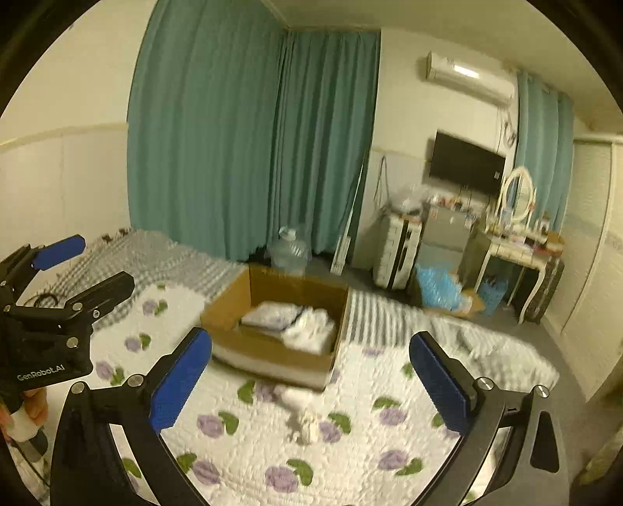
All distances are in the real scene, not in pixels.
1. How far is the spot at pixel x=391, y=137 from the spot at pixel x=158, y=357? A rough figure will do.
roughly 218 centimetres
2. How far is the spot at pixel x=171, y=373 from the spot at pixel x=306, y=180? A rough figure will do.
roughly 230 centimetres
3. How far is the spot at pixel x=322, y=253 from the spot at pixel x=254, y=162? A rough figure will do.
roughly 114 centimetres
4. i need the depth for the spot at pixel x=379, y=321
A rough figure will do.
About 55 centimetres.
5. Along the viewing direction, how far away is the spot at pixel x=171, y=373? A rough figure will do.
Looks like 7 centimetres.
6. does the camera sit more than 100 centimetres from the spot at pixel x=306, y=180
Yes.
